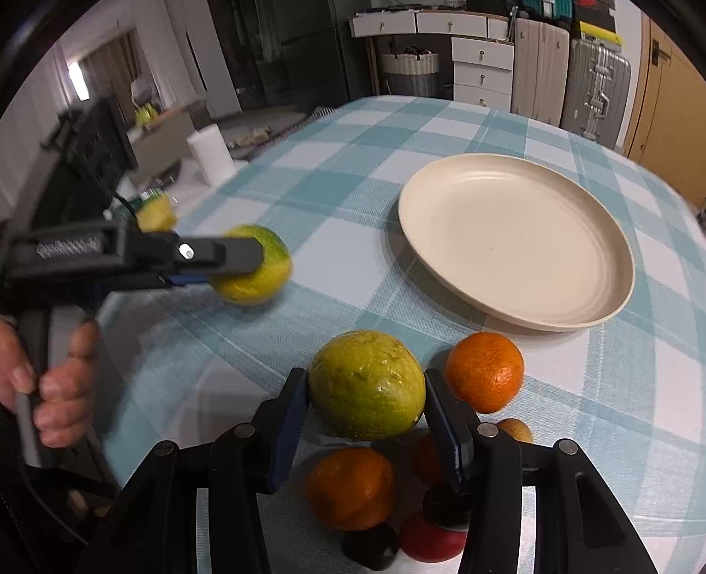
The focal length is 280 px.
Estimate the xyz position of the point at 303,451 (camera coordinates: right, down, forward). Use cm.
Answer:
(-2.9, 9.1, 13.7)

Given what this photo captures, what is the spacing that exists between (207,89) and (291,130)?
180.0 centimetres

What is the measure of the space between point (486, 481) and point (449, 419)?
2.7 cm

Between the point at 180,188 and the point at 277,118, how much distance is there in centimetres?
194.0

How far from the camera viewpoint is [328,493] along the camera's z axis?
9.2cm

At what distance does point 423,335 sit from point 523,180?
209mm

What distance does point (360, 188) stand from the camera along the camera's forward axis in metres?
0.28

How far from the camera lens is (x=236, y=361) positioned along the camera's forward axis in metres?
0.18

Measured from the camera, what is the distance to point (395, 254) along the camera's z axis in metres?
0.22

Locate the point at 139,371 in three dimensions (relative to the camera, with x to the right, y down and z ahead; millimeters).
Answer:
(-186, 69, 185)

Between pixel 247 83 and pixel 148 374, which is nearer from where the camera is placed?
pixel 148 374

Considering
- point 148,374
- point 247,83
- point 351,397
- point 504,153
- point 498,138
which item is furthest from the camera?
point 247,83

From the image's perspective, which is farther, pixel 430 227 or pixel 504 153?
pixel 504 153

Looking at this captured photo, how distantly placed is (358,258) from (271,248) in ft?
0.26

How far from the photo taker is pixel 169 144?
902 millimetres

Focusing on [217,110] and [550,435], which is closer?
[550,435]

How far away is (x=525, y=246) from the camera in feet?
0.65

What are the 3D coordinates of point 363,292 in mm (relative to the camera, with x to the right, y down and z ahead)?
(7, 4, 198)

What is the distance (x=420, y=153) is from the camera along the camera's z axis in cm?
32.1

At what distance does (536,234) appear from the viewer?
205 mm

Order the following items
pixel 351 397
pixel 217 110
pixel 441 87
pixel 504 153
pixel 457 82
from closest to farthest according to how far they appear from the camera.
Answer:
pixel 351 397 < pixel 504 153 < pixel 457 82 < pixel 441 87 < pixel 217 110

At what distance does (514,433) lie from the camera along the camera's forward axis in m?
0.10

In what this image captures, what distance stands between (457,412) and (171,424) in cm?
18.9
